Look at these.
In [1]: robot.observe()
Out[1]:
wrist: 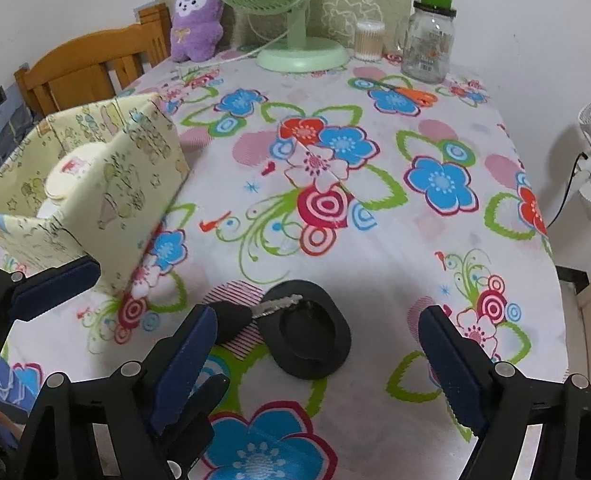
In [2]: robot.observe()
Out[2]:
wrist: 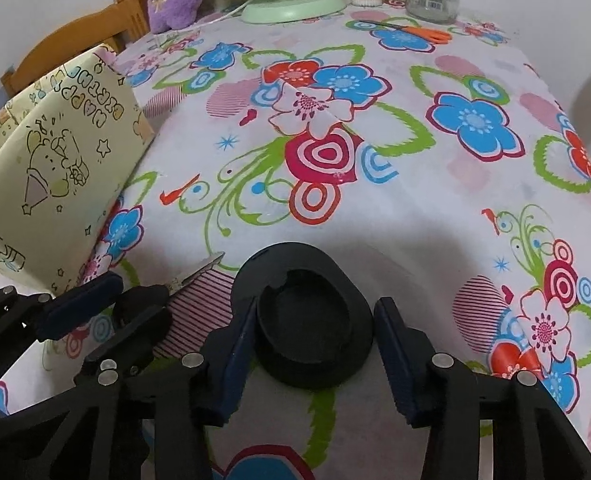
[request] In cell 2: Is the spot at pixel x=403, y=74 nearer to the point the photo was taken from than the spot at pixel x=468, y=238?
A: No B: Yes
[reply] A: No
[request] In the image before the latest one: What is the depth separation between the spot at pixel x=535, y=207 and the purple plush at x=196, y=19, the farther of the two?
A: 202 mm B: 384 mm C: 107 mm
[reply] A: 202 mm
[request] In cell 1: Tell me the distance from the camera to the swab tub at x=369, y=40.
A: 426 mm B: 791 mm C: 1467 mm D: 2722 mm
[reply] A: 426 mm
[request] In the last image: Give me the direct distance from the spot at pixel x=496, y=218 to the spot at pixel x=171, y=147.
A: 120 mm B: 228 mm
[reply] B: 228 mm
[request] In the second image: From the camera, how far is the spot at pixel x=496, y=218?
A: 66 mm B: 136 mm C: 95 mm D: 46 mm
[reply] B: 136 mm
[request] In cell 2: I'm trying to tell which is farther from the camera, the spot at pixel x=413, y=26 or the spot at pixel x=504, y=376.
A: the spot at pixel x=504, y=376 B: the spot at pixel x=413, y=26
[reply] B: the spot at pixel x=413, y=26
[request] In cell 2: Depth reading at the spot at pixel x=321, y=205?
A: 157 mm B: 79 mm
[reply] A: 157 mm
